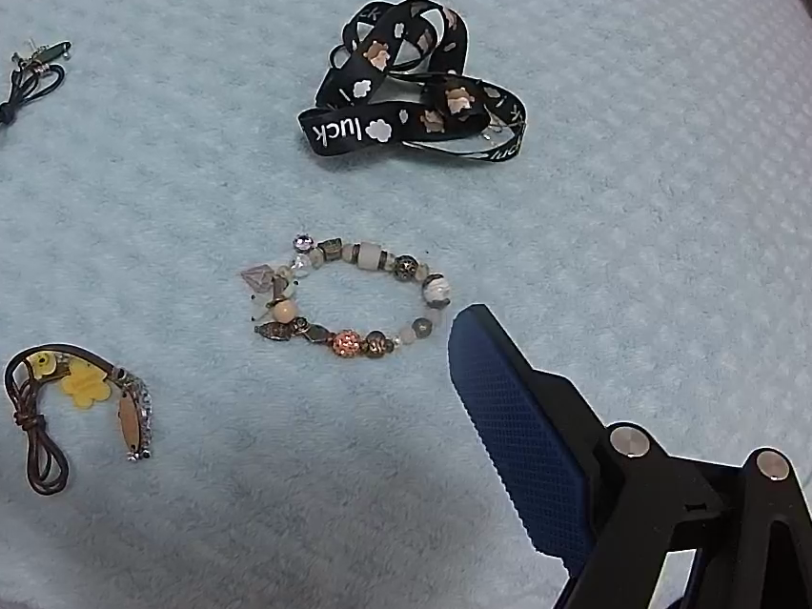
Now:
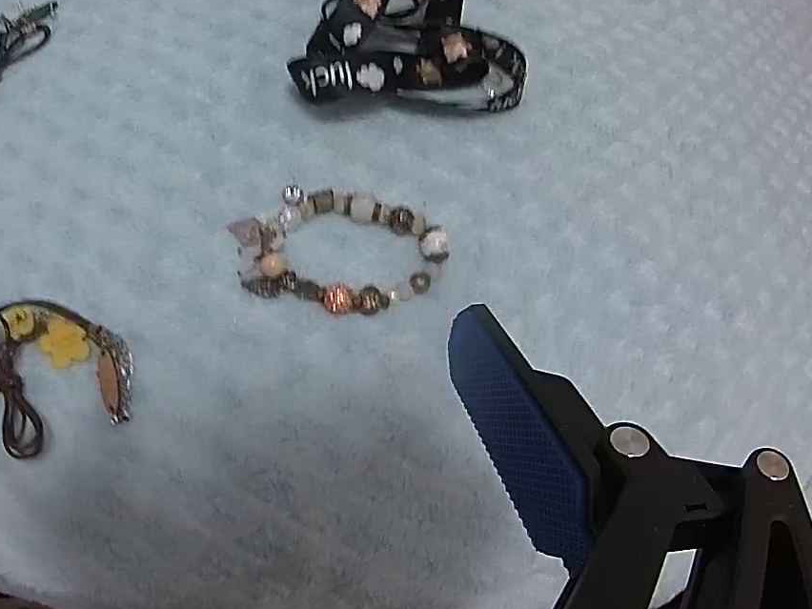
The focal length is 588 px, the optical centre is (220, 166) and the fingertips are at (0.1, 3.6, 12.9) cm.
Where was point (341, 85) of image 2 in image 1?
[350, 137]
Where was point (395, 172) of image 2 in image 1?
[399, 221]
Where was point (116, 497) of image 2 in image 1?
[136, 530]
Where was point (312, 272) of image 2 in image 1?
[321, 318]
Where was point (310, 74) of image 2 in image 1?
[321, 127]
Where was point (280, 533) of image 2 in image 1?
[292, 562]
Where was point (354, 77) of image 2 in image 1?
[362, 130]
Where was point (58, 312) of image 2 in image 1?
[80, 355]
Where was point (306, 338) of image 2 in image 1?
[315, 381]
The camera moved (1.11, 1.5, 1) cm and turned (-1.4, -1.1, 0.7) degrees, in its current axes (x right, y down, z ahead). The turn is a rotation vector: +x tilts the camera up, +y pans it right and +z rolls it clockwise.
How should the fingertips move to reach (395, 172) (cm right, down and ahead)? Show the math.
Same point in image 1: (399, 221)
Lens distortion: small
Without the rotation = (399, 221) rotated by (1.4, 1.1, -0.7) degrees = (412, 205)
Shift in y = 205 - 172 = 33 px
Pixels from centre = 205 - 166 = 39 px
Depth = (focal length * move down - pixels from centre * move ahead) / shift = (588 * 1.5 - 39 * 1) / 33 = (882 - 39) / 33 = 843 / 33 = 25.5 cm
Right of the camera ~ 7.8 cm
Down from the camera ~ 0.3 cm
From the fingertips = (right, down, depth) - fingertips = (7.8, 0.3, 25.5) - (0.1, 3.6, 12.9) = (7.7, -3.3, 12.6) cm
Would closing now pinch that exact spot? no
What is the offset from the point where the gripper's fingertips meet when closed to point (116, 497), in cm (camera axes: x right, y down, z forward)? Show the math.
Same point in image 1: (136, 530)
Lens distortion: large, but it mostly cancels out here
Without the rotation = (136, 530) rotated by (1.4, 1.1, -0.7) degrees = (153, 510)
Shift in x = 153 - 116 = 37 px
Pixels from centre = 153 - 220 = -67 px
Depth = (focal length * move right - pixels from centre * move ahead) / shift = (588 * 1.11 - (-67) * 1) / 37 = (652.68 - (-67)) / 37 = 719.68 / 37 = 19.5 cm
Right of the camera ~ -3.9 cm
Down from the camera ~ 12.6 cm
From the fingertips = (right, down, depth) - fingertips = (-3.9, 12.6, 19.5) - (0.1, 3.6, 12.9) = (-4.0, 9.0, 6.6) cm
Would closing now pinch that exact spot? no
